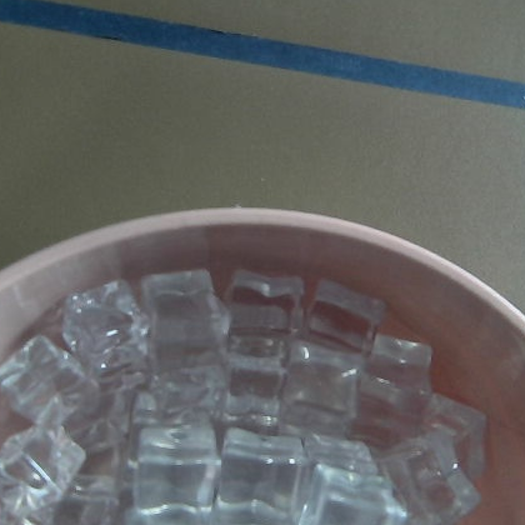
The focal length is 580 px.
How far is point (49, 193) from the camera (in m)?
0.21
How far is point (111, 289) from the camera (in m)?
0.17
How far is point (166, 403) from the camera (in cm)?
17.4
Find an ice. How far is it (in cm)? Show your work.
Pixel: (41, 373)
Opposite edges: (16, 410), (76, 358)
Size in pixels = √((76 - 16)² + (410 - 358)²) = 79 px
Actual size ≈ 2.2 cm
Distance from the camera = focal length · actual size / size in pixels = 580 · 2.2 / 79 = 16.2 cm
